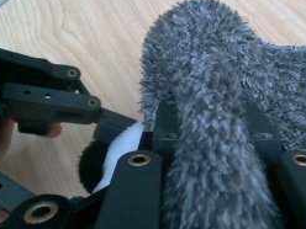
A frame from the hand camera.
Input: Which object lies further away from the lens, the surface at (x=136, y=9) or the surface at (x=138, y=187)?
Output: the surface at (x=136, y=9)
Input: Which object lies further away from the lens, the surface at (x=24, y=162) or the surface at (x=19, y=71)?
Output: the surface at (x=24, y=162)
Input: Which object lies further away from the lens, the surface at (x=107, y=39) or the surface at (x=140, y=170)?
Output: the surface at (x=107, y=39)
Input: The surface at (x=142, y=186) is how far from the camera? Roughly is fine. Don't use digits.
Output: six centimetres
